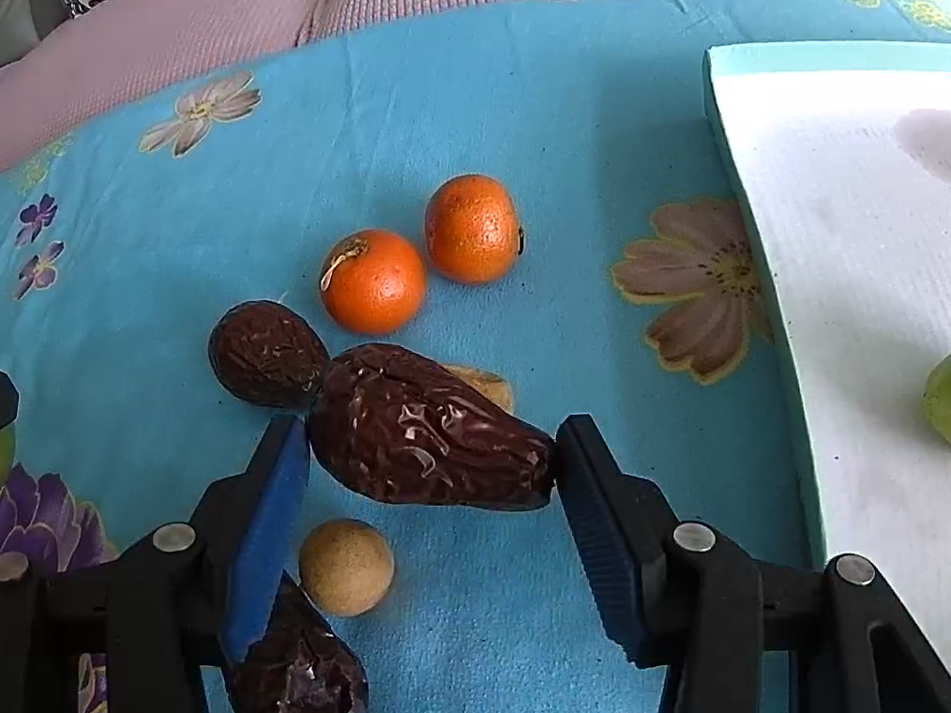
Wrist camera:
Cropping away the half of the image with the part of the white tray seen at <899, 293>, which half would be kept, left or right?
left
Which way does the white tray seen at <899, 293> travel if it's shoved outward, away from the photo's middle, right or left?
right
